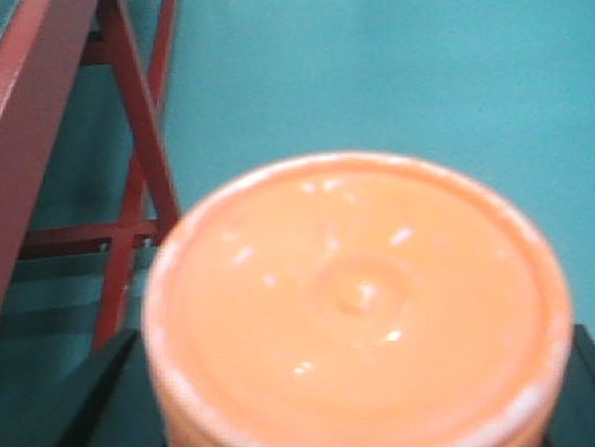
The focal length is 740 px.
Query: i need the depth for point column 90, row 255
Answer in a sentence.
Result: From the lens, point column 90, row 255 is about 155.5 centimetres away.
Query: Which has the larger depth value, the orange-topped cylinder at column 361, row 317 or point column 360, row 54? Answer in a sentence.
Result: Comparing how far the orange-topped cylinder at column 361, row 317 and point column 360, row 54 are from the camera, the farther is point column 360, row 54.
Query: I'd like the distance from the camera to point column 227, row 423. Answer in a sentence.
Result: Point column 227, row 423 has a depth from the camera of 8.1 centimetres.
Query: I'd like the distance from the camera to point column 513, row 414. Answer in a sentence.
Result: From where the picture was taken, point column 513, row 414 is about 8.0 centimetres away.
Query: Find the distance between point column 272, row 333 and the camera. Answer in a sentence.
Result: The camera sees point column 272, row 333 at a depth of 8.9 centimetres.
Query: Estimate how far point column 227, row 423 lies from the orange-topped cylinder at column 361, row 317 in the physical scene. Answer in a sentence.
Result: A string stretched from the orange-topped cylinder at column 361, row 317 to point column 227, row 423 would measure 2.0 centimetres.
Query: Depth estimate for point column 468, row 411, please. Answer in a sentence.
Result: Measured from the camera, point column 468, row 411 is 8.0 centimetres away.
